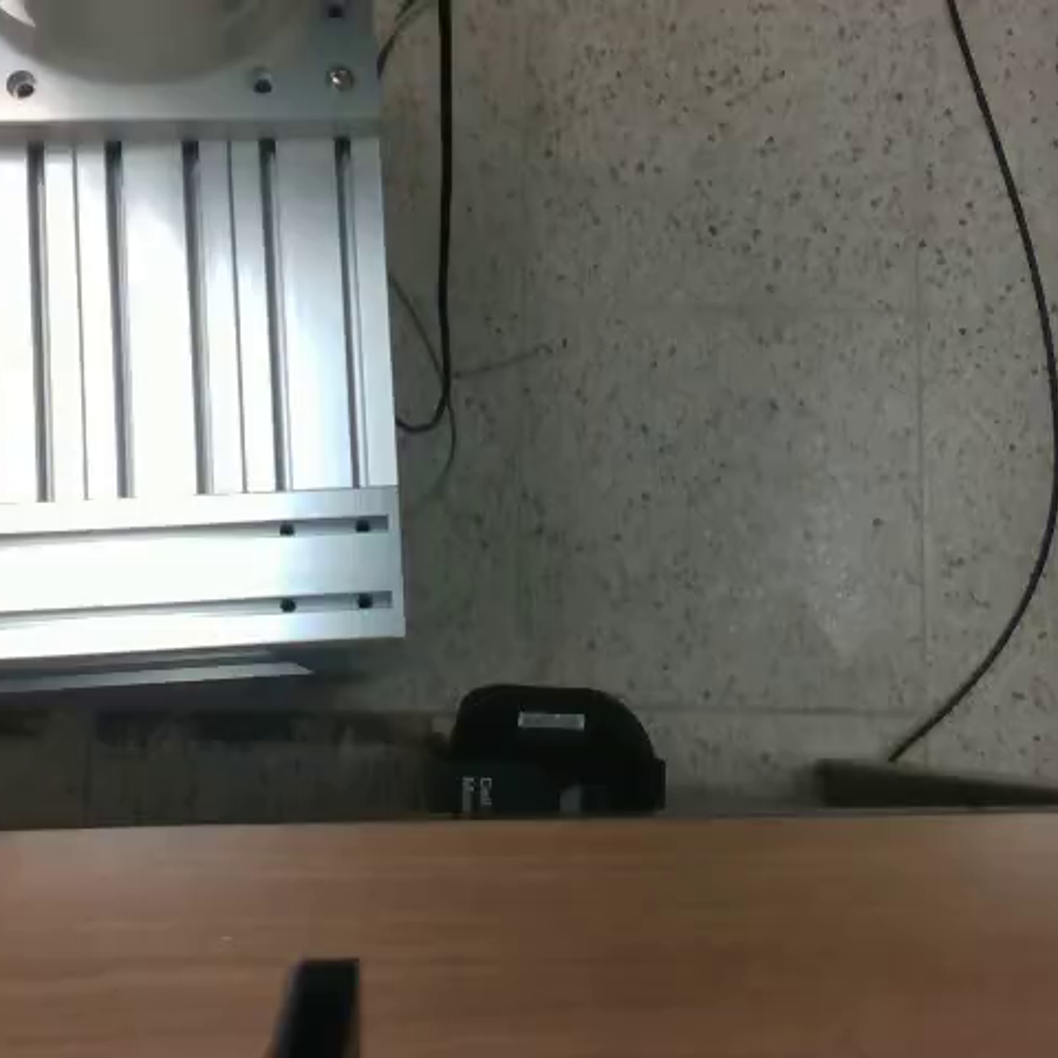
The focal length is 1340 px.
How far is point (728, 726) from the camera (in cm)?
131.9
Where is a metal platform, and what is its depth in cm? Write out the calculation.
Location: (76, 358)
Edges: (65, 71), (82, 670)
Apparent size = √((82 - 65)² + (670 - 71)²) = 599 px
True size ≈ 24.3 cm
Depth = focal length · true size / apparent size = 1340 · 24.3 / 599 = 54.4 cm
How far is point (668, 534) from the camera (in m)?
1.34
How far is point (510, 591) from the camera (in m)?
1.32
